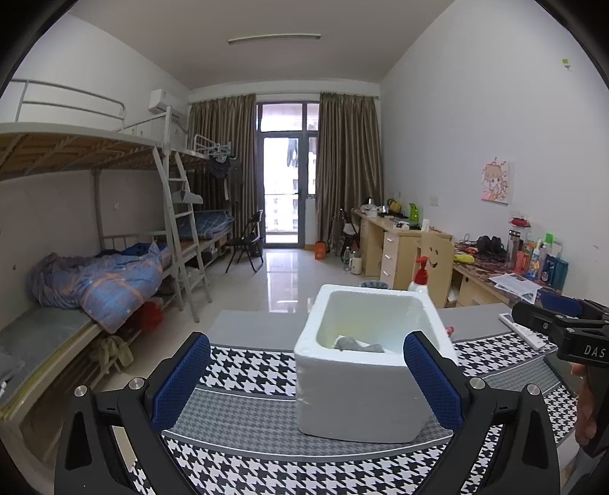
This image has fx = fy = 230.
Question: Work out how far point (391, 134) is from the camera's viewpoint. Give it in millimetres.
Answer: Roughly 3055 mm.

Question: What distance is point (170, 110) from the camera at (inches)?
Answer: Its depth is about 55.6 in.

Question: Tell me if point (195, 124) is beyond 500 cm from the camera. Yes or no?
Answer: no

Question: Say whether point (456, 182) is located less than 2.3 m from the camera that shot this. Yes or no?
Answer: yes

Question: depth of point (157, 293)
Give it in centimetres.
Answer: Looks like 198.7 cm.

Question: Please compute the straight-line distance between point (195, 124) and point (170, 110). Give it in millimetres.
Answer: Best guess: 2320 mm.

